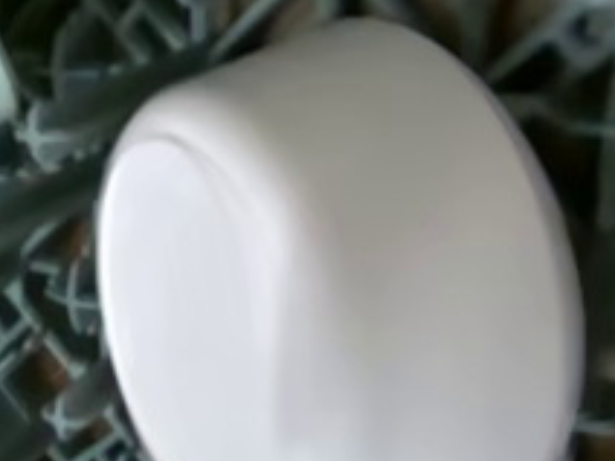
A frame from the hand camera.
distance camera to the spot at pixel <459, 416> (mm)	178
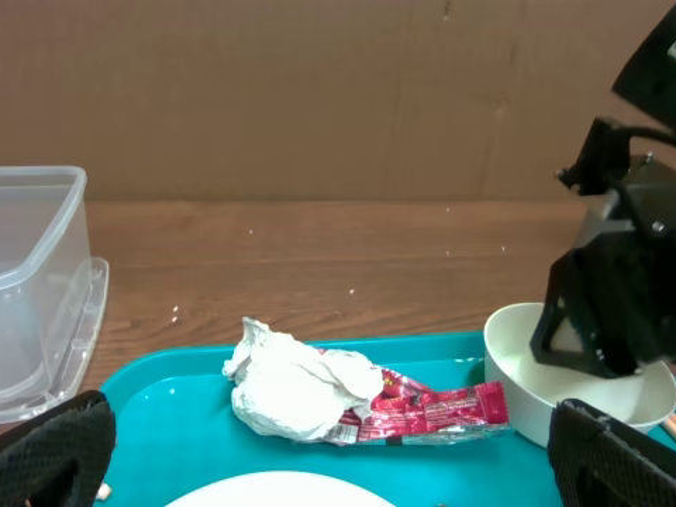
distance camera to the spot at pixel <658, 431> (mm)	312
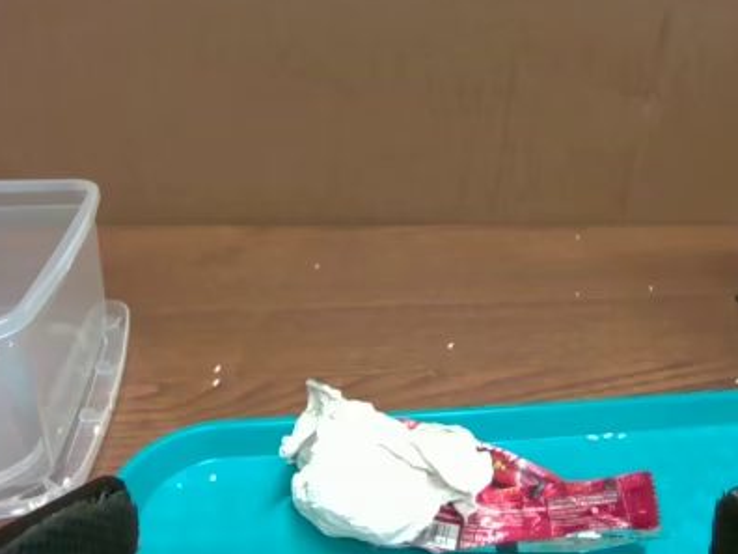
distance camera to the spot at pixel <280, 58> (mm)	547
